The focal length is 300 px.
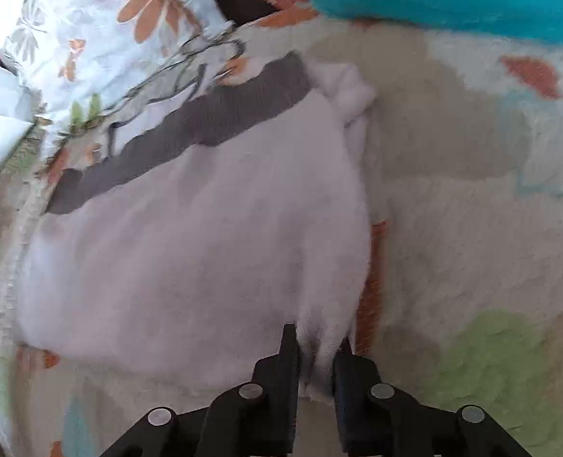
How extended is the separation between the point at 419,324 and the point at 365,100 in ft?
0.46

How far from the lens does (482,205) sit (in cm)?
13.1

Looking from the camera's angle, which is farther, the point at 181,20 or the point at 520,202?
the point at 181,20

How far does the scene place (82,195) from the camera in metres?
0.25

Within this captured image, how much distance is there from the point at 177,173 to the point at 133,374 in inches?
5.47

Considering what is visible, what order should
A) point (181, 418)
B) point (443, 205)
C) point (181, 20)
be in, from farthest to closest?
point (181, 20) > point (443, 205) > point (181, 418)

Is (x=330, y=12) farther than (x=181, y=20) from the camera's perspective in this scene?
No

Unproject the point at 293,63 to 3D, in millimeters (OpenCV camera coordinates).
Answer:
(6, -134, 214)

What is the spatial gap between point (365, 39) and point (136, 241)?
0.835 ft

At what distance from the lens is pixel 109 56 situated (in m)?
0.33

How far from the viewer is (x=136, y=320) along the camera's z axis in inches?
6.25

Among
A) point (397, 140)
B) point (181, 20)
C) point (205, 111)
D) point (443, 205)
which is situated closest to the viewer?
point (443, 205)

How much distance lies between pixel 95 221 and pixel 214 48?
0.26 metres

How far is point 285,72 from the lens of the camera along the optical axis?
212mm

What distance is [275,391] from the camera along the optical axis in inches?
3.14

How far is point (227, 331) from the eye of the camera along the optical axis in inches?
5.60

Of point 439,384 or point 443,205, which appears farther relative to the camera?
point 443,205

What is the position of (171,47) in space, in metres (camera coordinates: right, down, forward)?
(-0.163, -0.262, 0.347)

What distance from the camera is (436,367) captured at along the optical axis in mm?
105

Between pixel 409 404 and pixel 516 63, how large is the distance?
0.27m

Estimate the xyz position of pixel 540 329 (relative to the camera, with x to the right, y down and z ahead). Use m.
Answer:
(0.118, 0.044, 0.091)

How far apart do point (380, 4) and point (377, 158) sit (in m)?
0.17

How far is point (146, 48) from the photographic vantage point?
1.105 ft
